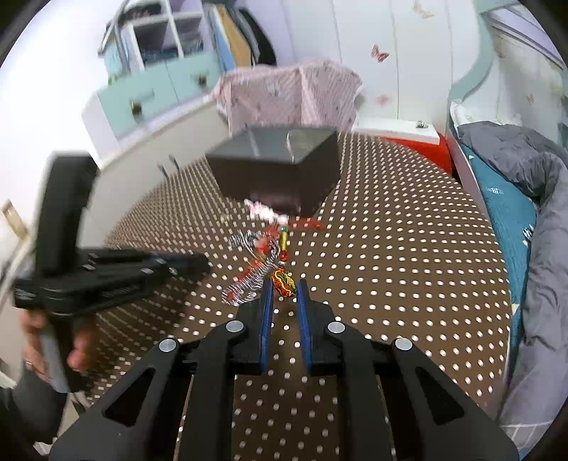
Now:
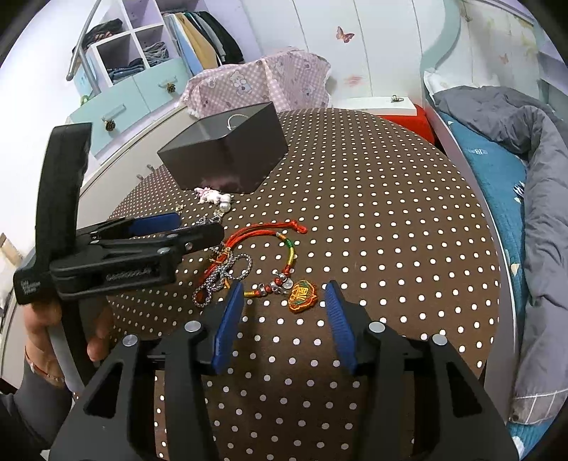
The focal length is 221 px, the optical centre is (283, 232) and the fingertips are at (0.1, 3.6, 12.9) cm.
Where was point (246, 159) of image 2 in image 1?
[307, 183]
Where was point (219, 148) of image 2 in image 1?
[287, 171]
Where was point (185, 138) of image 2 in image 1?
[234, 147]
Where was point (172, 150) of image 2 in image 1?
[227, 156]
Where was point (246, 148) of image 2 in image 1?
[309, 174]
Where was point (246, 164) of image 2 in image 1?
[306, 188]
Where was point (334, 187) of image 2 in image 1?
[378, 218]
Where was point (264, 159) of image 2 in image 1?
[321, 185]
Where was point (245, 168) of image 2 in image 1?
[304, 192]
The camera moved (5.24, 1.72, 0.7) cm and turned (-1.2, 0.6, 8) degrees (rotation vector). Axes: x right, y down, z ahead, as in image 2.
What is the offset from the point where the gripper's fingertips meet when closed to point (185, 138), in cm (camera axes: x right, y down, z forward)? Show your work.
Match in image 1: (234, 147)
Lens distortion: too large to triangulate
Depth ≈ 24.6 cm
Right of the camera ≈ -12.6 cm
Down from the camera ≈ -12.1 cm
From the fingertips = (right, down, depth) − fingertips = (-12.6, -12.1, 24.6) − (0.1, 3.6, 12.9) = (-12.7, -15.7, 11.7) cm
Would the fingertips close on that exact spot? no
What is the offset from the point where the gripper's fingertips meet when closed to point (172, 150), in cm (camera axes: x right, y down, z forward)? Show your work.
Match in image 1: (227, 156)
Lens distortion: too large to triangulate
Depth ≈ 22.0 cm
Right of the camera ≈ -12.9 cm
Down from the camera ≈ -9.5 cm
From the fingertips = (right, down, depth) − fingertips = (-12.9, -9.5, 22.0) − (0.1, 3.6, 12.9) = (-13.0, -13.1, 9.1) cm
Would the fingertips close on that exact spot? no
